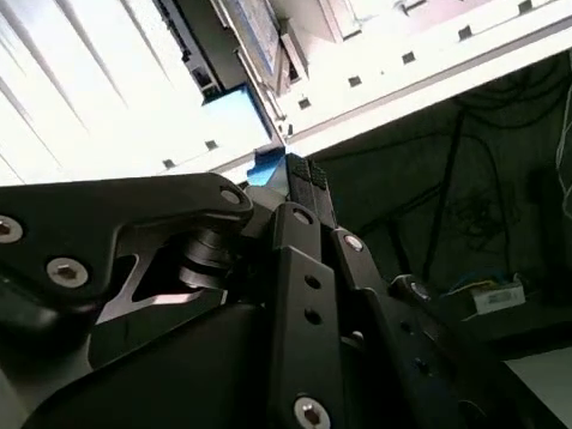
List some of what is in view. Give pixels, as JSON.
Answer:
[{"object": "disk", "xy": [250, 4]}]

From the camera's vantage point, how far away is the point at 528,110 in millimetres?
1251

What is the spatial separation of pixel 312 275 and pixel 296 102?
0.913 ft

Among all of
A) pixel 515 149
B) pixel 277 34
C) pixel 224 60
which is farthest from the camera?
pixel 515 149

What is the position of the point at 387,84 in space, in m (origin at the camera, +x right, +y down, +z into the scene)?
(0.075, -0.095, 0.352)

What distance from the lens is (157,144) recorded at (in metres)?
0.377

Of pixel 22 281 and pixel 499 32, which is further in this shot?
pixel 499 32

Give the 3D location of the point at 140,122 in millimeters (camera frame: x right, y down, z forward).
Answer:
(-113, -72, 366)

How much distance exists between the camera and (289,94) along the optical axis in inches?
13.92

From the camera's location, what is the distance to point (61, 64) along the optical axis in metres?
0.341

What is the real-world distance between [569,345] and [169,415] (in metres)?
1.995

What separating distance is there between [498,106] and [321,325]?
130.8 centimetres

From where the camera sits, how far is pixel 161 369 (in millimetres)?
69

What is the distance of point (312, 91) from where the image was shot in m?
0.354

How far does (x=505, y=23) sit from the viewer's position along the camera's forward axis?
0.329 m

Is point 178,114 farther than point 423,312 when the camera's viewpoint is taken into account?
Yes

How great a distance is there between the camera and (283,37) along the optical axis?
11.33 inches

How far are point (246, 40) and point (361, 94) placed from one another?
17.7cm
